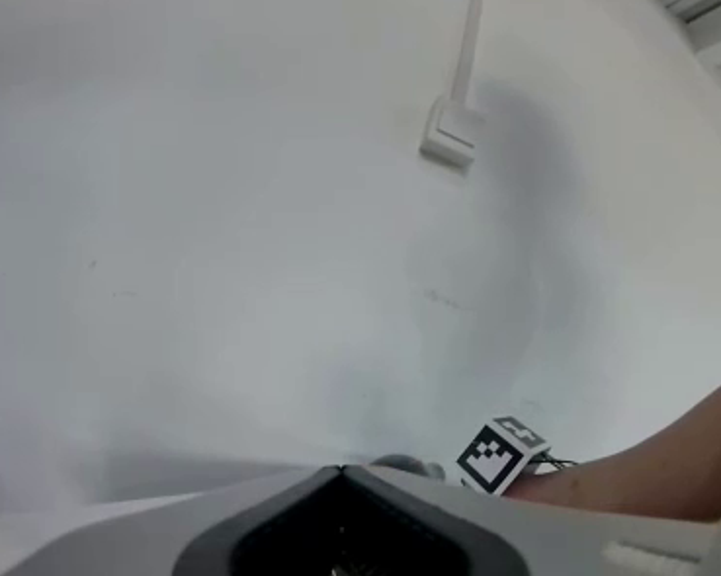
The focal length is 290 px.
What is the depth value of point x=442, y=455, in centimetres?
49cm

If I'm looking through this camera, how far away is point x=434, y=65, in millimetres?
477mm

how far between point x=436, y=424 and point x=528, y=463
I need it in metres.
0.26m

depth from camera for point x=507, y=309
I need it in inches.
20in

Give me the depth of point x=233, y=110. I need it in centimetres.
43cm

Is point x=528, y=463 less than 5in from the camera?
nope

